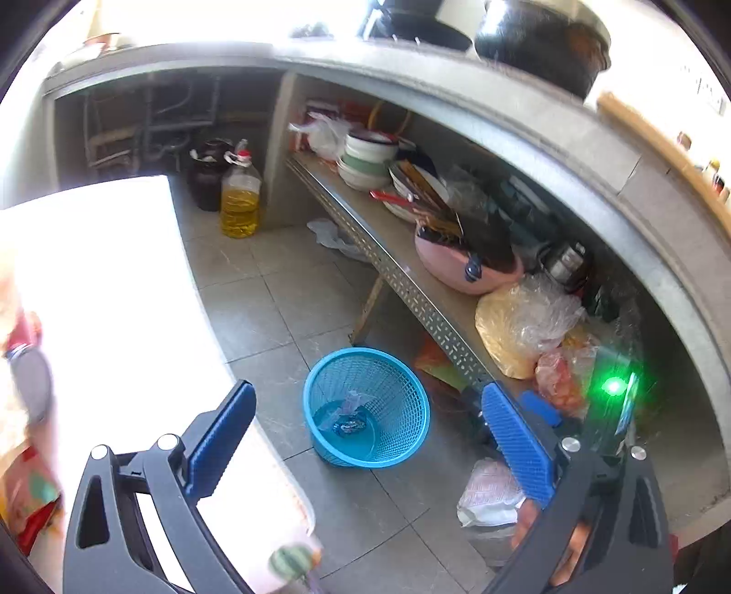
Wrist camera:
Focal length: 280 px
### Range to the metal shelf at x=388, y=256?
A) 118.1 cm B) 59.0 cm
B

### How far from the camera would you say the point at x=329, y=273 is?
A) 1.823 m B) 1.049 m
B

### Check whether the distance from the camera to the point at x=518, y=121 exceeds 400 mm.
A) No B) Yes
A

